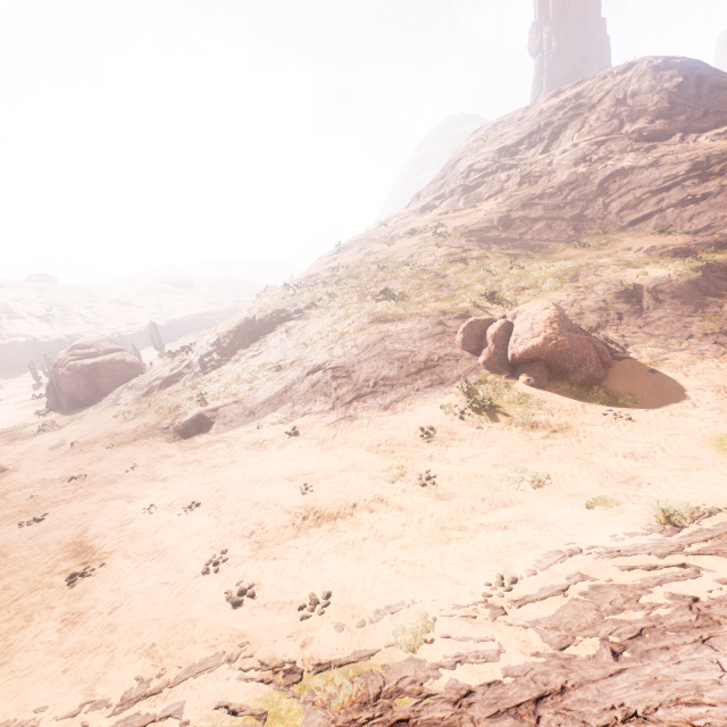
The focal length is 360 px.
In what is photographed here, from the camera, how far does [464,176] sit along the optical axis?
3881cm

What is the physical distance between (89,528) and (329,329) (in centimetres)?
1233

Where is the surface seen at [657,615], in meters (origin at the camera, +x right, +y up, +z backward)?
(3.53, -3.03, -4.38)

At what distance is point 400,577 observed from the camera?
6973 mm

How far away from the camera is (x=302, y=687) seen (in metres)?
4.67

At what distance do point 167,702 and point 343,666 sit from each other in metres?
2.44

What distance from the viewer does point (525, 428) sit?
12.1 m

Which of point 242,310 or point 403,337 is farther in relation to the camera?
point 242,310

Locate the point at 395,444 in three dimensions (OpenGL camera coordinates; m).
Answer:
(1.13, -2.83, -12.66)

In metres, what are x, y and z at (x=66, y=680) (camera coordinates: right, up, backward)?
(-4.93, -5.26, -6.03)

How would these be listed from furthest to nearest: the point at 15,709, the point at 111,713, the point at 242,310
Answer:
the point at 242,310
the point at 15,709
the point at 111,713

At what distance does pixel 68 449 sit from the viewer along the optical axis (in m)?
17.3

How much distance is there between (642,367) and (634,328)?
2.56 meters

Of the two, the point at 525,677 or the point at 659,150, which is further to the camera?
the point at 659,150

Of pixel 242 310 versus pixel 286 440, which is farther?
pixel 242 310

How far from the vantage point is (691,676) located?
3.08m

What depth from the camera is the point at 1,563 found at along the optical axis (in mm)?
10164

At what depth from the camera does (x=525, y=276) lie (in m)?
20.5

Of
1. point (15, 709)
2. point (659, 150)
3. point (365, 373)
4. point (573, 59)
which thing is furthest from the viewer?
point (573, 59)

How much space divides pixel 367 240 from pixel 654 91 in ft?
100

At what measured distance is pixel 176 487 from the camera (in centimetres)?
1268

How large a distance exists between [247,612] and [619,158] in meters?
39.4

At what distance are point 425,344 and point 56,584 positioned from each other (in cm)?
1441
